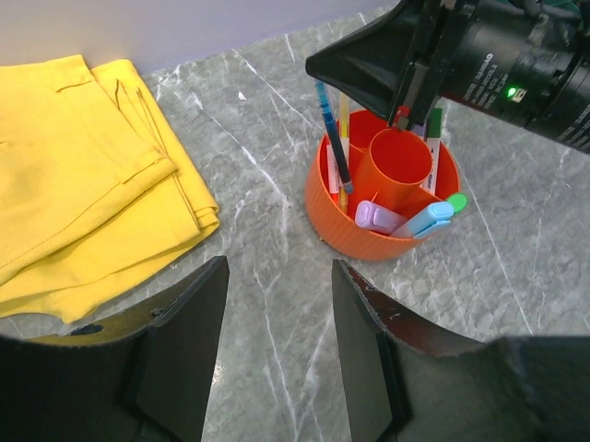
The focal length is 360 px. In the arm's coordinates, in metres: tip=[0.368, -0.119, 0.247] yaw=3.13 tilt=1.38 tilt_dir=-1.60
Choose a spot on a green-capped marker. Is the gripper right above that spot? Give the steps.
Green-capped marker: at (457, 200)
Going straight down, the gripper lands at: (258, 353)
Offset right in the picture ≈ 0.157 m
Offset up in the picture ≈ 0.110 m
Picture right, in the arm's axes = (cos(yaw), sin(yaw)) = (cos(3.13), sin(3.13)) = (-1.000, 0.012)
Picture up, in the arm's axes = (-sin(yaw), cos(yaw)) = (-0.012, -1.000)
Move = offset right × picture right + offset up × picture up = 0.157 × (-1.000, 0.012) + 0.110 × (-0.012, -1.000) = (-0.158, -0.108) m
New position = tip + move = (0.368, -0.119) + (-0.158, -0.108) = (0.210, -0.227) m
Distance to move = √((-0.158)² + (-0.108)²) = 0.191 m
Lined up (within 0.02 m)? 0.191 ≥ 0.02, so no
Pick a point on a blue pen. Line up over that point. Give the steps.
Blue pen: at (433, 218)
Going straight down, the gripper lands at: (258, 353)
Offset right in the picture ≈ 0.128 m
Offset up in the picture ≈ 0.085 m
Picture right, in the arm's axes = (cos(yaw), sin(yaw)) = (cos(3.13), sin(3.13)) = (-1.000, 0.012)
Picture up, in the arm's axes = (-sin(yaw), cos(yaw)) = (-0.012, -1.000)
Move = offset right × picture right + offset up × picture up = 0.128 × (-1.000, 0.012) + 0.085 × (-0.012, -1.000) = (-0.129, -0.083) m
New position = tip + move = (0.368, -0.119) + (-0.129, -0.083) = (0.239, -0.202) m
Distance to move = √((-0.129)² + (-0.083)²) = 0.153 m
Lined up before moving (within 0.02 m)? 0.153 ≥ 0.02, so no
